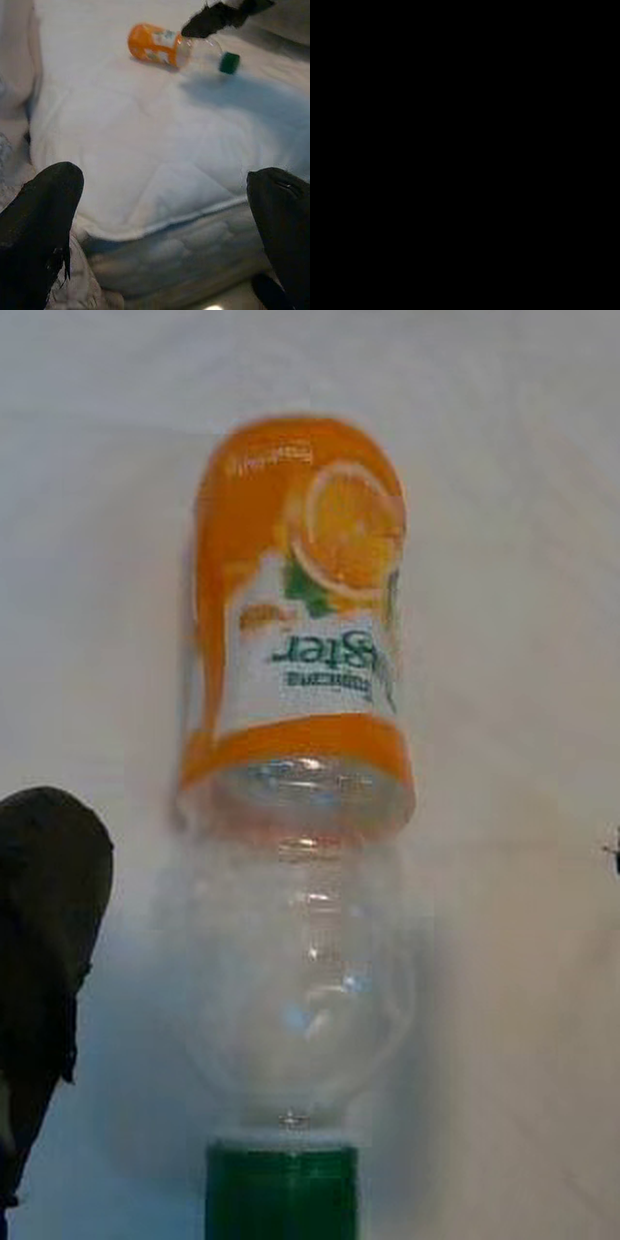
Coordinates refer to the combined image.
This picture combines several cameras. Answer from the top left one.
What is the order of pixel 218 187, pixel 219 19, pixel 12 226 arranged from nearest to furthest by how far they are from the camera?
pixel 12 226 → pixel 219 19 → pixel 218 187

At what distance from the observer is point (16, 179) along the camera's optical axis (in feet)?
0.982

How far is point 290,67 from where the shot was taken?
1.315 feet

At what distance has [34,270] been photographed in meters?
0.064

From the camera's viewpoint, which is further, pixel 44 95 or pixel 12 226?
pixel 44 95

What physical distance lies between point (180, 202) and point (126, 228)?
0.075 metres

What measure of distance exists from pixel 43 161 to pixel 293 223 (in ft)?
1.152

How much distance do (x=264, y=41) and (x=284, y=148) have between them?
7.73 inches

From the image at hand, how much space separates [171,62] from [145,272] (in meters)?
0.326

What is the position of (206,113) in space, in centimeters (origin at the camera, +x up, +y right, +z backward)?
(5.7, 7.1, -37.2)

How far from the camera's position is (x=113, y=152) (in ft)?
1.162

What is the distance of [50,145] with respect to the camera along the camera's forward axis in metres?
0.377

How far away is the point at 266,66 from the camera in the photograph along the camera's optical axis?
0.408 metres

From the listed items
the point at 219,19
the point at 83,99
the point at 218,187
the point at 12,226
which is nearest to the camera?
the point at 12,226

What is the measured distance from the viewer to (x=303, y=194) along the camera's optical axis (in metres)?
0.076

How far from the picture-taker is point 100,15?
0.576 meters

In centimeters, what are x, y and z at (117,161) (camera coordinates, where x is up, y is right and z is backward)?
(-0.9, -5.0, -34.6)

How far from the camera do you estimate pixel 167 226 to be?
347mm

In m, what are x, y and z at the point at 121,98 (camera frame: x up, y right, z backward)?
(0.088, -0.052, -0.408)

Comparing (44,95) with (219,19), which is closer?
(219,19)

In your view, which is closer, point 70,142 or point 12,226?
point 12,226

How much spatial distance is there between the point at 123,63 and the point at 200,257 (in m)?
0.356

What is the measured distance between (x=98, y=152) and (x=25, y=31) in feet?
1.266
